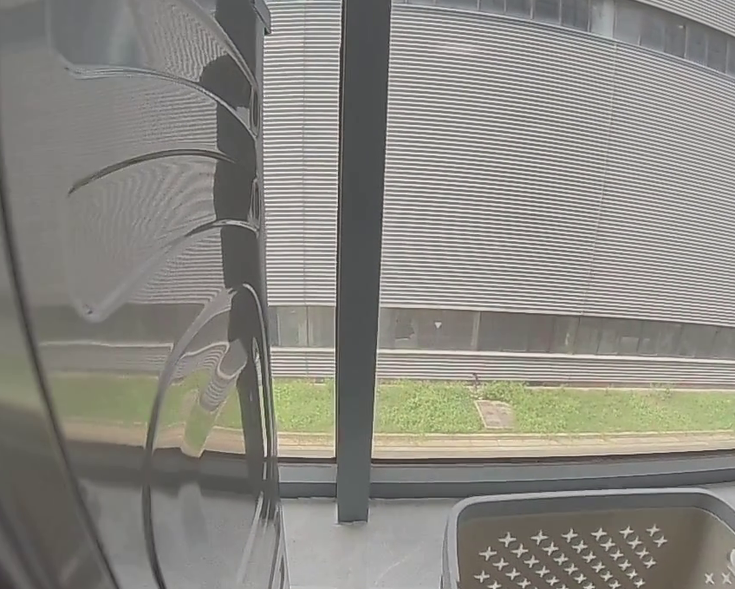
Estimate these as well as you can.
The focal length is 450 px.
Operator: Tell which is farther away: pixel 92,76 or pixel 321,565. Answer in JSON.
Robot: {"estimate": "pixel 321,565"}
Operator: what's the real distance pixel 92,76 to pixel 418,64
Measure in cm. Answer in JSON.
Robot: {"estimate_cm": 78.3}
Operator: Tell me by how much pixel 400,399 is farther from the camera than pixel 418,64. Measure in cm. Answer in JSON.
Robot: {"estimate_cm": 17.0}
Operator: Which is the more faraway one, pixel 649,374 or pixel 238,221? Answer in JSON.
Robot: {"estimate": "pixel 649,374"}
